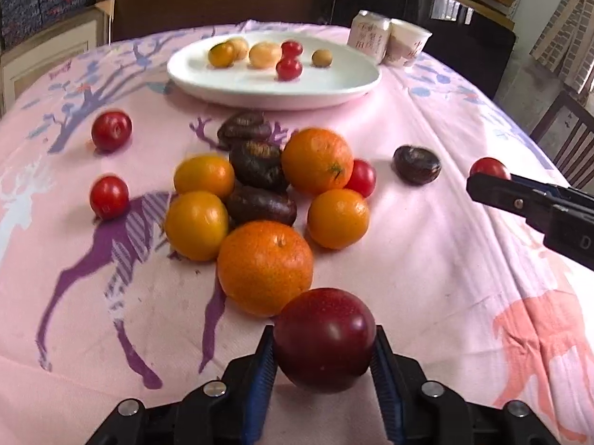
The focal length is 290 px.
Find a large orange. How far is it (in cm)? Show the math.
Pixel: (264, 265)
Opposite edges: (227, 295), (300, 236)
Span in pixels = sqrt((300 - 227)^2 + (295 - 236)^2) = 94 px
True span ≈ 4.4 cm
Depth = focal length * true span / span in pixels = 290 * 4.4 / 94 = 13.6 cm
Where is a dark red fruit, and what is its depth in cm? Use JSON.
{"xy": [325, 330], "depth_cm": 9.5}
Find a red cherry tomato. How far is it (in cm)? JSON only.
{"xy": [108, 197], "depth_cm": 14.7}
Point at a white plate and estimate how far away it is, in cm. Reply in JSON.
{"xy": [351, 74], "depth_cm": 32.2}
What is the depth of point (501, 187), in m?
0.14
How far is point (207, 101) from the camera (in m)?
0.25
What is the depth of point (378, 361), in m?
0.10
